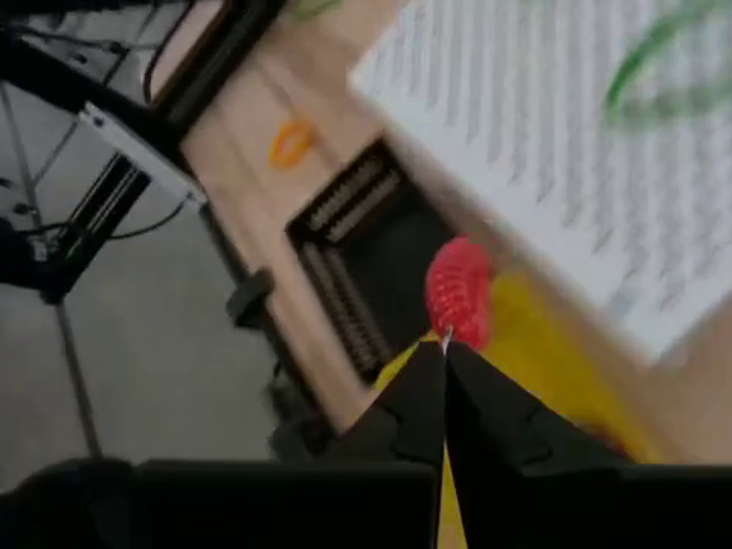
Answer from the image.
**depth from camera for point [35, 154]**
Approximately 9.8 feet

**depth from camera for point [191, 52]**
Approximately 2.0 feet

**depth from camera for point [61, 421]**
Approximately 7.3 feet

